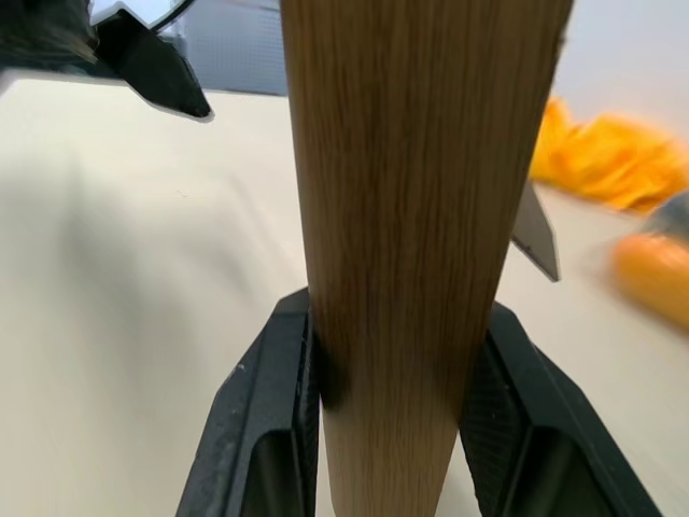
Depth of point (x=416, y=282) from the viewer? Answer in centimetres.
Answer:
Around 6.1 centimetres.
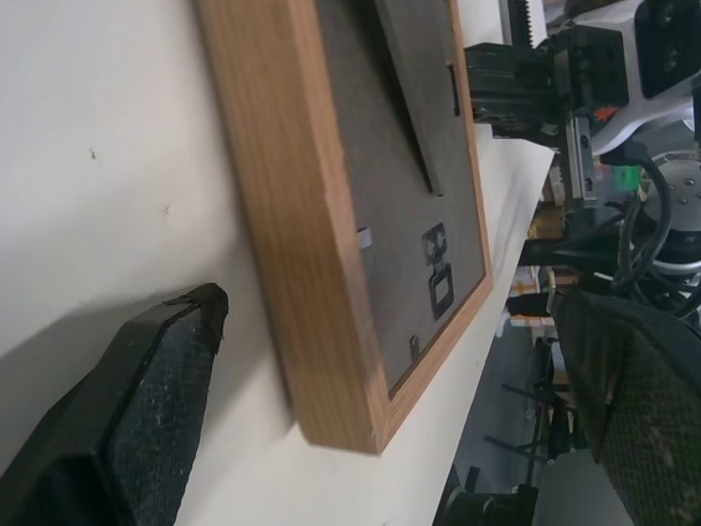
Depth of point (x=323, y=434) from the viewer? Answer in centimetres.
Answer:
Around 11.2 centimetres.
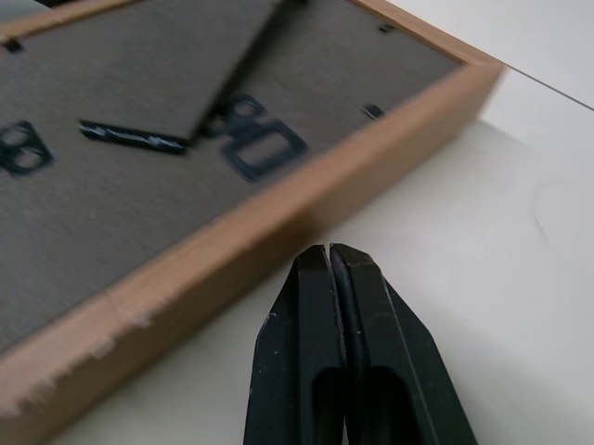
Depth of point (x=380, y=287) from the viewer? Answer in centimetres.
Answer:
Around 7.2 centimetres.
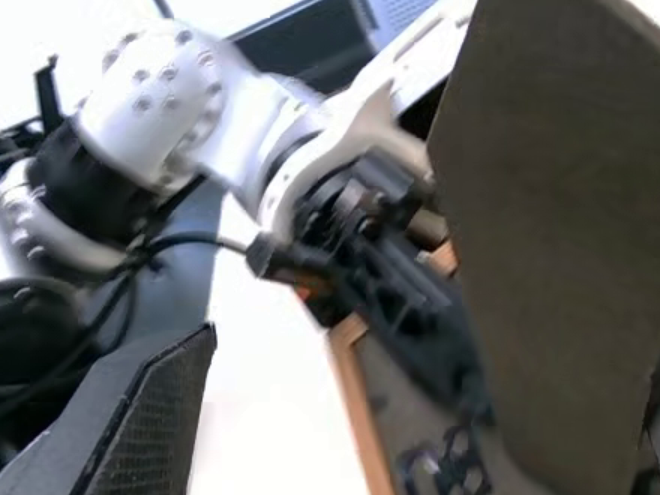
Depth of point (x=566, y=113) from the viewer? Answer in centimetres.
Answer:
Around 8.2 centimetres.
